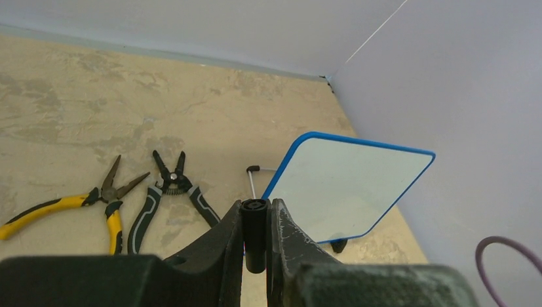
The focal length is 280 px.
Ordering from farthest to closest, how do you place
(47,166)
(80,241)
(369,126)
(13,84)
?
1. (369,126)
2. (13,84)
3. (47,166)
4. (80,241)

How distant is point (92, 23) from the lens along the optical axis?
46.7 cm

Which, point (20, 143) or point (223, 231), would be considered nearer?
point (223, 231)

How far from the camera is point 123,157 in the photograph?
1.281 ft

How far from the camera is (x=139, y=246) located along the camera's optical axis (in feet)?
1.110

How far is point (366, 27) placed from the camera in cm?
75.6

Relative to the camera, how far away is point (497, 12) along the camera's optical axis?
0.575 meters

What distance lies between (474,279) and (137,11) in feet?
2.921

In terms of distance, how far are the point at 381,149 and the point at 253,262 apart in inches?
10.82

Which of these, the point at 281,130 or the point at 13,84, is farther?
the point at 281,130

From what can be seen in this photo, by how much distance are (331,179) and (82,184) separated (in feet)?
1.015

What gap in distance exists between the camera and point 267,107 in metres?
0.626

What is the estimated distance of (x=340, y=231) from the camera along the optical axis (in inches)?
19.09

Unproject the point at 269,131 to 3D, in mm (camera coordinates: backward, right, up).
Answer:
(-588, -2, 45)

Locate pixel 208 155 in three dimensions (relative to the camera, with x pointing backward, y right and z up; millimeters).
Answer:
(-471, -105, -3)

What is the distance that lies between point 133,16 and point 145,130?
0.691 ft

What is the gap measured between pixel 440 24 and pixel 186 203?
27.22 inches

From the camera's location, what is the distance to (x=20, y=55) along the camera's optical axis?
15.33 inches

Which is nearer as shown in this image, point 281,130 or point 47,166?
point 47,166

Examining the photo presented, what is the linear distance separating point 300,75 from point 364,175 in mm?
496

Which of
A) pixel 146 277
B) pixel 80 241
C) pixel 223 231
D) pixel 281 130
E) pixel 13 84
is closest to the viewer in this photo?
pixel 146 277

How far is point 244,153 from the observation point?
0.518m

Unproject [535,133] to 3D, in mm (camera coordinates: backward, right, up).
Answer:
(-538, 521, 39)
